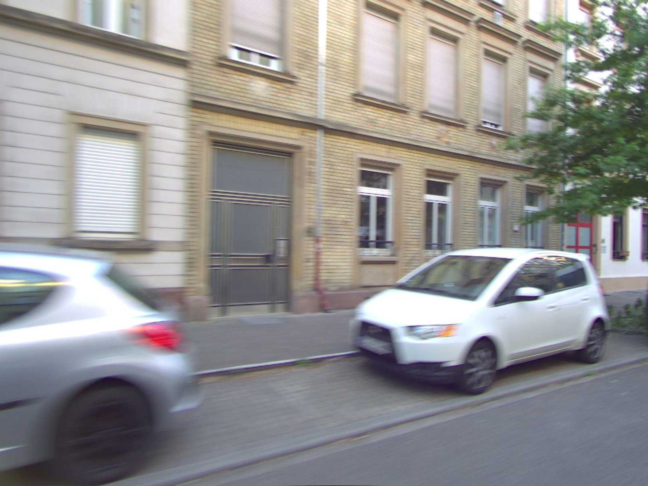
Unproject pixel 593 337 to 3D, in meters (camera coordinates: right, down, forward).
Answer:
(3.82, 1.29, 5.53)

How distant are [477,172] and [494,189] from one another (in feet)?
3.85

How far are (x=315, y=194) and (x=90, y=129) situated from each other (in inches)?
167

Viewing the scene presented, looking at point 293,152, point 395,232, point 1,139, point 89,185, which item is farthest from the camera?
point 395,232

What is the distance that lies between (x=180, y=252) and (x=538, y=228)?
11300 millimetres

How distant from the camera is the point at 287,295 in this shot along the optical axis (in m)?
8.54

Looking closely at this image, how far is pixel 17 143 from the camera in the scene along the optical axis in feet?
20.6

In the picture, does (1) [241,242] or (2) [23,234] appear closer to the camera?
(2) [23,234]

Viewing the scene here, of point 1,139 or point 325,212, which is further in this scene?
point 325,212

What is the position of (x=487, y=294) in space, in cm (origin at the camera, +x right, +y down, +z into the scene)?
(183, 55, 440)

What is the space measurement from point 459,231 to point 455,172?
1.55 metres

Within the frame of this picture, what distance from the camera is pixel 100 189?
22.8ft

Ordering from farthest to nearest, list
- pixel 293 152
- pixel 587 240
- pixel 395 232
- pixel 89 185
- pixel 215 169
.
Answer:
pixel 587 240 → pixel 395 232 → pixel 293 152 → pixel 215 169 → pixel 89 185

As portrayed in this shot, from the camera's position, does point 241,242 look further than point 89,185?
Yes

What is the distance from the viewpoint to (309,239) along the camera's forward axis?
860 cm

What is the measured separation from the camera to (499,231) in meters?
12.0

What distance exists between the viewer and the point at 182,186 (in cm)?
742

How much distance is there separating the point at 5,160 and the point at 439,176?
364 inches

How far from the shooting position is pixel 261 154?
8.40 m

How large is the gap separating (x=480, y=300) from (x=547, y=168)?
801cm

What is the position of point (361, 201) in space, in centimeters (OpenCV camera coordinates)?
(142, -150, 1517)

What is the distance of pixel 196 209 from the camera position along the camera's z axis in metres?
7.48

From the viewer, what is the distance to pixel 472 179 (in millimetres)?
11236
